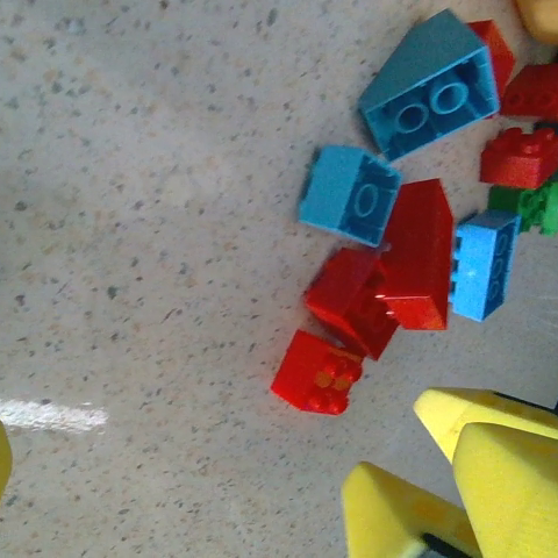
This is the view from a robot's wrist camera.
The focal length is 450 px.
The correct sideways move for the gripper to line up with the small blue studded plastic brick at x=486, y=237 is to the right.
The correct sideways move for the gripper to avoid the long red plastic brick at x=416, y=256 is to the left.
